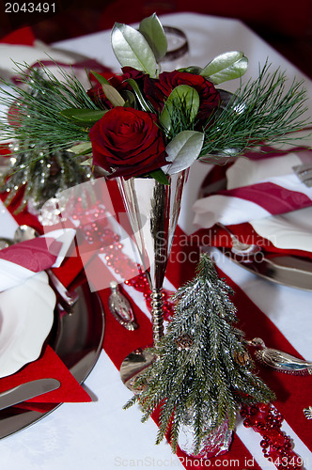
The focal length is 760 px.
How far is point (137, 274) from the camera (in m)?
0.963
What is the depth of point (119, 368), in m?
0.855
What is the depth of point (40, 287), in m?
0.904
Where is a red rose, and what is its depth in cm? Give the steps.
Location: (127, 143)
Edges: (90, 130), (164, 156)
Size in the image = √((164 − 90)² + (156 − 130)²) = 78 px
Real size ≈ 6.9 cm
Depth = focal length × real size / size in the image = 760 × 6.9 / 78 = 67.2 cm
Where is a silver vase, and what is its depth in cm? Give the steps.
Location: (151, 244)
Edges: (127, 385), (155, 180)
Size in the image = √((155 − 127)² + (385 − 180)²) = 207 px
Real size ≈ 21.0 cm
Depth = focal length × real size / size in the image = 760 × 21.0 / 207 = 77.1 cm
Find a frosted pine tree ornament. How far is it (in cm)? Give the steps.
Location: (200, 368)
Edges: (195, 455), (208, 256)
Size in the image = √((208 − 195)² + (455 − 256)²) = 199 px
Real size ≈ 19.0 cm
Depth = focal length × real size / size in the image = 760 × 19.0 / 199 = 72.6 cm
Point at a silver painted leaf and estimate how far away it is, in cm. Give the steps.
Location: (132, 49)
Edges: (114, 25), (155, 75)
Size in the image = √((155 − 114)² + (75 − 25)²) = 65 px
Real size ≈ 6.4 cm
Depth = focal length × real size / size in the image = 760 × 6.4 / 65 = 74.8 cm
